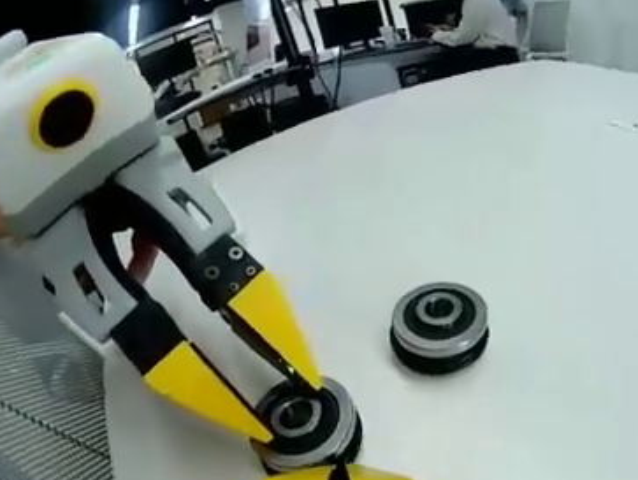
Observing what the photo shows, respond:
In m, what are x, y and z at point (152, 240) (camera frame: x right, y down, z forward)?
(-0.072, -0.002, 0.150)

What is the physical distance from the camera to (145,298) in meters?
0.128

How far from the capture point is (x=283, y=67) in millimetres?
724

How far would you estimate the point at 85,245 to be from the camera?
12.1cm

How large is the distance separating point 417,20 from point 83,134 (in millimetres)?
3501

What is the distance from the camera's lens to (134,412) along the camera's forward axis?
0.172 meters

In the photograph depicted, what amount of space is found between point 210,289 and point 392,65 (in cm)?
213.9

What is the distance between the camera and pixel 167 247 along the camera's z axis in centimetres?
14.5

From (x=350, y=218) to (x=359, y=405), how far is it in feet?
0.545

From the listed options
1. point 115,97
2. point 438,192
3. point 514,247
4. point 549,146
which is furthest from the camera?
point 549,146

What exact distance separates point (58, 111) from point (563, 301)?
8.54 inches

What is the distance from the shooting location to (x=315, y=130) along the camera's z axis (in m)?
0.575

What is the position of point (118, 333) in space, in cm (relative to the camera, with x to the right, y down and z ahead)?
(-7.3, 3.1, 11.8)

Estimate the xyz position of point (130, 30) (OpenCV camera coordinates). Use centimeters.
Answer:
(-256.4, -299.8, 411.0)

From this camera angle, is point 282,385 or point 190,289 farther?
point 190,289

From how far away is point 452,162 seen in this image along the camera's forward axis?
0.331 metres

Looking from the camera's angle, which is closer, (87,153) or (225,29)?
(87,153)

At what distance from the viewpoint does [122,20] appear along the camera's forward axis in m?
3.805

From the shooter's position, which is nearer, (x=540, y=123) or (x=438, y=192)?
(x=438, y=192)

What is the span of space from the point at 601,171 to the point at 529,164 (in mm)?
69

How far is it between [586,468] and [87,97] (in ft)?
0.654

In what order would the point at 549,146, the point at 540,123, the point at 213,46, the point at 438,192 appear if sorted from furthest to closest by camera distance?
the point at 213,46, the point at 540,123, the point at 549,146, the point at 438,192

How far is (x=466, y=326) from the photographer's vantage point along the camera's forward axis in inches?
5.53
